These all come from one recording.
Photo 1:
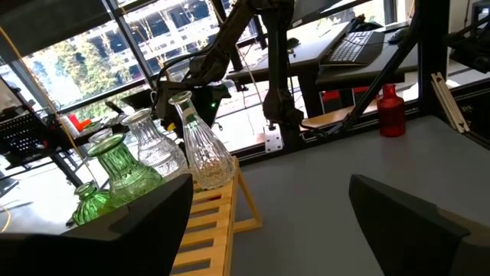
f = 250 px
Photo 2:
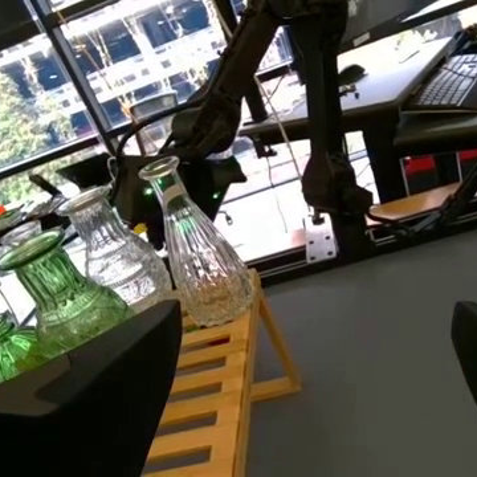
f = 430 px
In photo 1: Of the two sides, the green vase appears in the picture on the left.
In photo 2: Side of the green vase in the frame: left.
